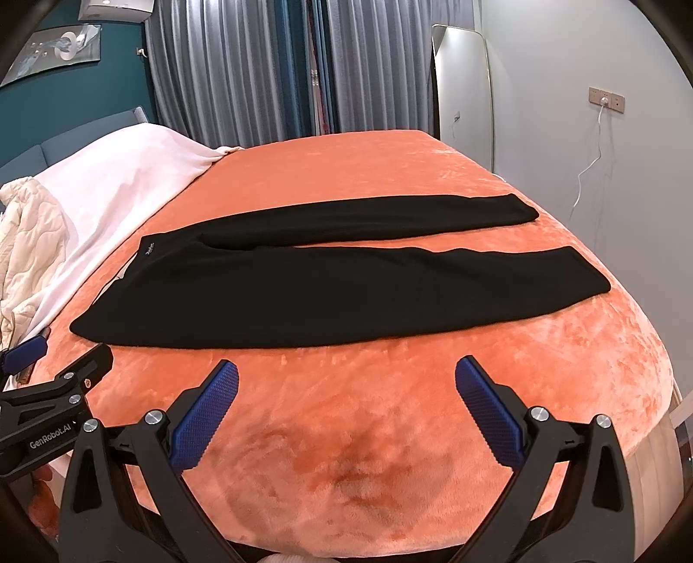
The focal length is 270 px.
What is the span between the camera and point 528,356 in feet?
0.721

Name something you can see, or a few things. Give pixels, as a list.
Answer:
- tall mirror (464, 95)

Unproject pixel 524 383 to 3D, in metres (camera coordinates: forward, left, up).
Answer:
(0.198, -0.170, -0.097)

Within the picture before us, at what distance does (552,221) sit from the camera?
44.1 cm

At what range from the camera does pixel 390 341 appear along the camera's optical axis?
267 mm

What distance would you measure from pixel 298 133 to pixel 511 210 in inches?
73.47

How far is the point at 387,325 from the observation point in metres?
0.274

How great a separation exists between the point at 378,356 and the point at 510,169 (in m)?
2.058

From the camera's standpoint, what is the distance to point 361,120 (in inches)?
70.48

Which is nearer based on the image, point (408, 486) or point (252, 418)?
point (408, 486)

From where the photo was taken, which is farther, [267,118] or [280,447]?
[267,118]

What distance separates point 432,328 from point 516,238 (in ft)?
0.897

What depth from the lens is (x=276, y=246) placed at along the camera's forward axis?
0.423 metres

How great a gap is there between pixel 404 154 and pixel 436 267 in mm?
708

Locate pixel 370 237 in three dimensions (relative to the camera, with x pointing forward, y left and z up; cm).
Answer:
(41.8, -4.0, 7.0)

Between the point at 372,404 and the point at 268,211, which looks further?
the point at 268,211

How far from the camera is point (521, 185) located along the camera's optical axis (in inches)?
60.27

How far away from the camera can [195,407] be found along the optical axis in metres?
0.072
